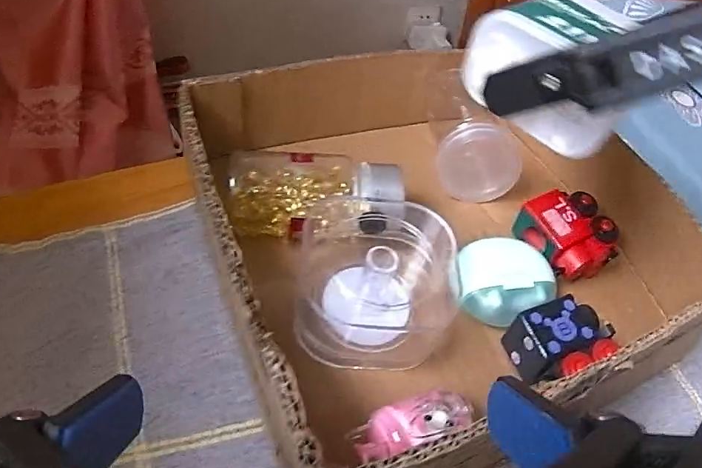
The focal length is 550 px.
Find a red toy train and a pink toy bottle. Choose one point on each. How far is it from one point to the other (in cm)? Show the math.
Red toy train: at (567, 227), depth ≈ 28.7 cm
Pink toy bottle: at (410, 423), depth ≈ 21.4 cm
Offset across the image ≈ 13.1 cm
Depth offset = 28.7 − 21.4 = 7.3 cm
Straight-line distance = √(offset across the image² + depth offset²) = √(13.1² + 7.3²) = 15.0 cm
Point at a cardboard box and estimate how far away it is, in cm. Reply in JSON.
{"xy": [241, 272], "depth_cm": 21.8}
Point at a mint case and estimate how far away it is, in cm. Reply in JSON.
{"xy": [502, 279], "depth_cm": 26.8}
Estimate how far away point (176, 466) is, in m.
0.230
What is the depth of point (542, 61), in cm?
16.6
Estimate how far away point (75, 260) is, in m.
0.301
